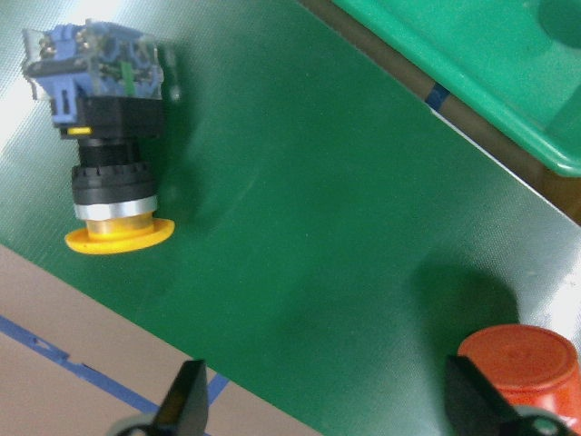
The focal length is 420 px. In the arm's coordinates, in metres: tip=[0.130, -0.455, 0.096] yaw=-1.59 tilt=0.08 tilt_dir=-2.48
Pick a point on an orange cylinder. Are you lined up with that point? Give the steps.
Orange cylinder: pixel (529, 362)
Spot straight below the gripper: (314, 330)
Gap right in the image ≈ 0.082 m
Gap up in the image ≈ -0.002 m
Image right, in the arm's axes = (cos(yaw), sin(yaw)) = (cos(-1.59), sin(-1.59)) = (-0.019, -1.000)
Image up, in the arm's axes = (-sin(yaw), cos(yaw)) = (1.000, -0.019)
Move = gap right × image right + gap up × image up = 0.082 × (-0.019, -1.000) + (-0.002) × (1.000, -0.019) = (-0.004, -0.082) m
Target = tip + move = (0.130, -0.455) + (-0.004, -0.082) = (0.126, -0.537) m
Length of the move = √((-0.004)² + (-0.082)²) = 0.082 m
Lined up (within 0.02 m)? 0.082 ≥ 0.02, so no
